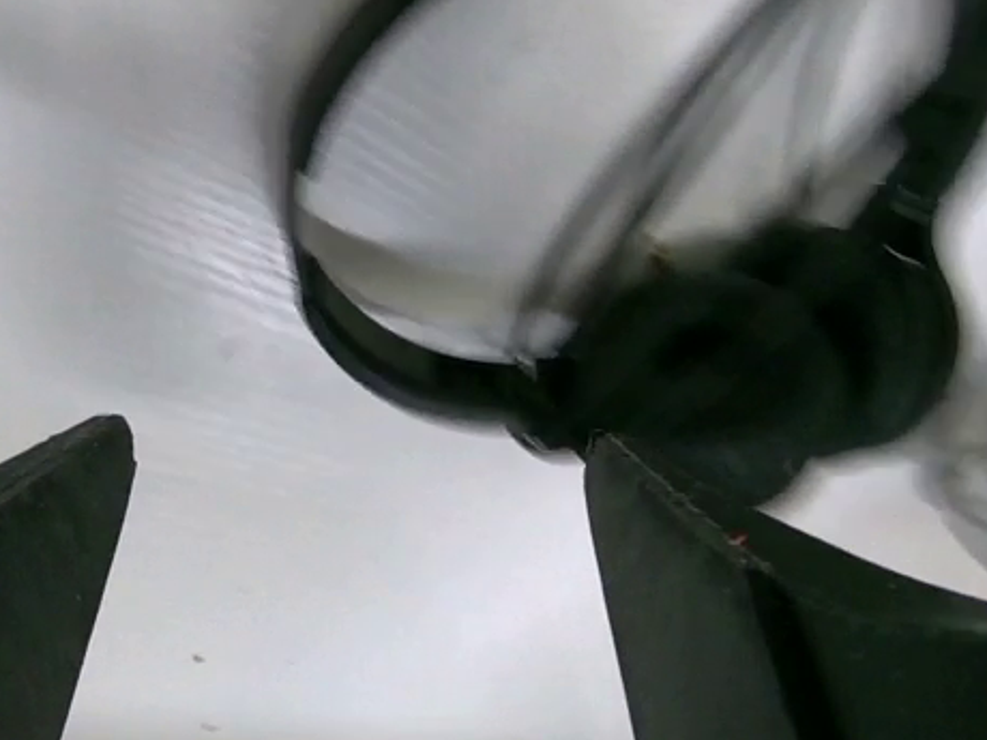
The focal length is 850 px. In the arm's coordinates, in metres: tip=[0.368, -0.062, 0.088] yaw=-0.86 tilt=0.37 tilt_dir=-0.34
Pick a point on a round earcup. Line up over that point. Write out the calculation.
Round earcup: at (882, 307)
Going straight down, the gripper lands at: (273, 237)
Offset right in the image ≈ 0.147 m
Offset up in the image ≈ -0.021 m
Image right, in the arm's axes = (cos(yaw), sin(yaw)) = (cos(-0.86), sin(-0.86)) = (0.652, -0.758)
Image up, in the arm's axes = (-sin(yaw), cos(yaw)) = (0.758, 0.652)
Move = offset right * image right + offset up * image up = 0.147 * (0.652, -0.758) + (-0.021) * (0.758, 0.652) = (0.080, -0.125) m
New position = tip + move = (0.368, -0.062) + (0.080, -0.125) = (0.448, -0.187) m
Length of the move = sqrt(0.080^2 + (-0.125)^2) = 0.148 m
Lined up to begin with (within 0.02 m)? 0.148 >= 0.02, so no
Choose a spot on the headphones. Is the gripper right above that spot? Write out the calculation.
Headphones: at (790, 350)
Going straight down, the gripper lands at: (273, 237)
Offset right in the image ≈ 0.124 m
Offset up in the image ≈ -0.031 m
Image right, in the arm's axes = (cos(yaw), sin(yaw)) = (cos(-0.86), sin(-0.86)) = (0.652, -0.758)
Image up, in the arm's axes = (-sin(yaw), cos(yaw)) = (0.758, 0.652)
Move = offset right * image right + offset up * image up = 0.124 * (0.652, -0.758) + (-0.031) * (0.758, 0.652) = (0.057, -0.114) m
New position = tip + move = (0.368, -0.062) + (0.057, -0.114) = (0.425, -0.176) m
Length of the move = sqrt(0.057^2 + (-0.114)^2) = 0.127 m
Lined up (within 0.02 m)? 0.127 >= 0.02, so no
